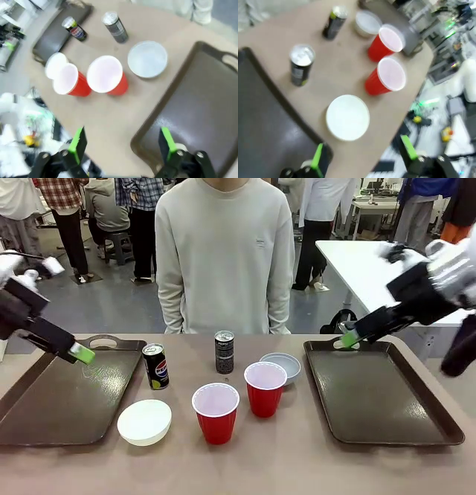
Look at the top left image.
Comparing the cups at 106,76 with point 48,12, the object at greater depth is point 48,12.
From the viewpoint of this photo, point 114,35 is four hundred twenty-six millimetres away.
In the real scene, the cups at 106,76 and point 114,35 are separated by one hundred sixty-two millimetres, point to point.
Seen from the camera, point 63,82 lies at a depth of three hundred ninety-three millimetres.
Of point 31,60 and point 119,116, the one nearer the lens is point 119,116.
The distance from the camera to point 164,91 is three hundred seventy-eight millimetres.
